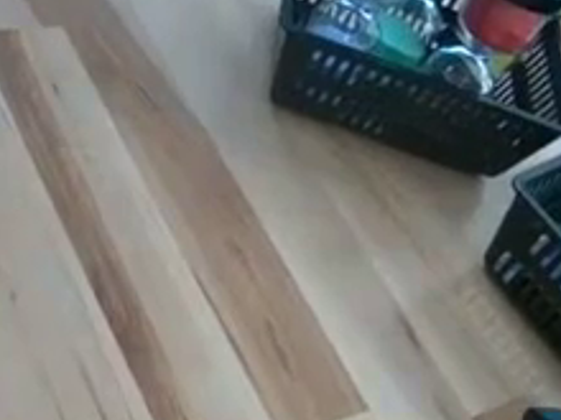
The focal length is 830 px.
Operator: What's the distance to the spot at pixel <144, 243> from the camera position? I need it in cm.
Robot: 34.3 cm
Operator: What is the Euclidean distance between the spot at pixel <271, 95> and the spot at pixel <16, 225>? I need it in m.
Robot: 0.155 m
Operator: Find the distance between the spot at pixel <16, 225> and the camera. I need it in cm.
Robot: 32.3 cm
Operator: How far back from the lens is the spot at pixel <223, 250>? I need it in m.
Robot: 0.356 m
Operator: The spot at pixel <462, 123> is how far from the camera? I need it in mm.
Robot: 418 mm
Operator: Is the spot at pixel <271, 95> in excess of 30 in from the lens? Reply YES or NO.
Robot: NO
